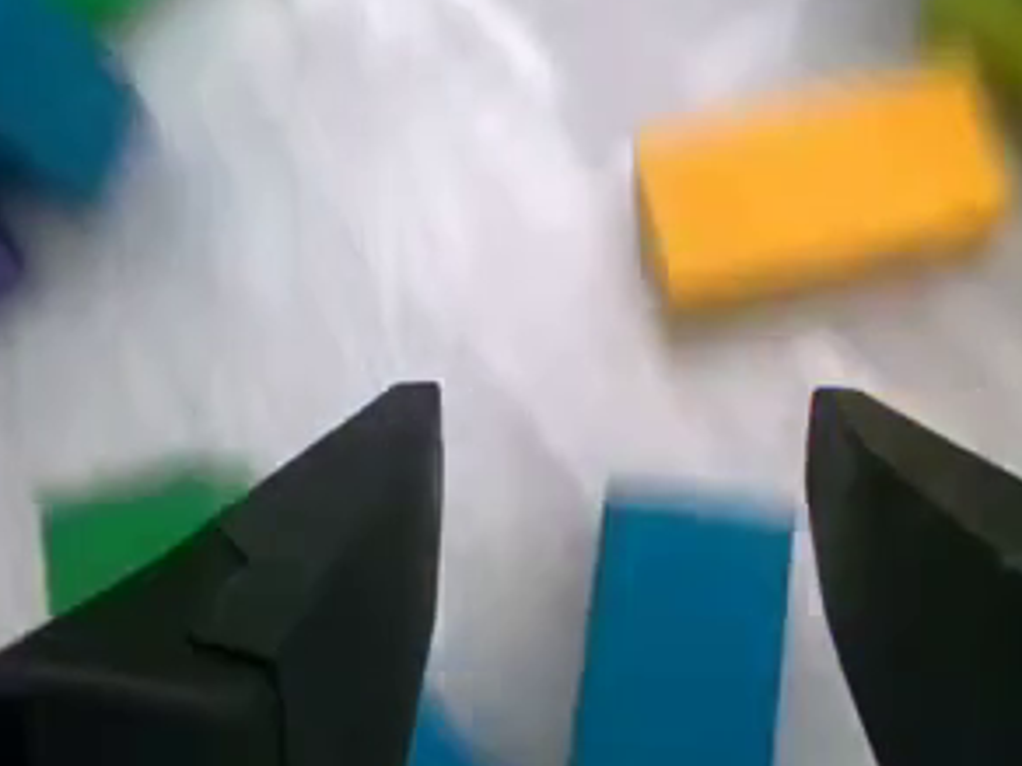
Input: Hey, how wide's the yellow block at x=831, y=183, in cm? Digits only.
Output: 3.5
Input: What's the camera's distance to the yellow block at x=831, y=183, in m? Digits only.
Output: 0.194
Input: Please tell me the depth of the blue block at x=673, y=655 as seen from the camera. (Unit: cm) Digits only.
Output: 17.4
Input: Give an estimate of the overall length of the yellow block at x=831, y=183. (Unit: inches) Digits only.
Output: 2.5
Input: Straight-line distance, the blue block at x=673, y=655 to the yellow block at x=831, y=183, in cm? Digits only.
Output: 8.1
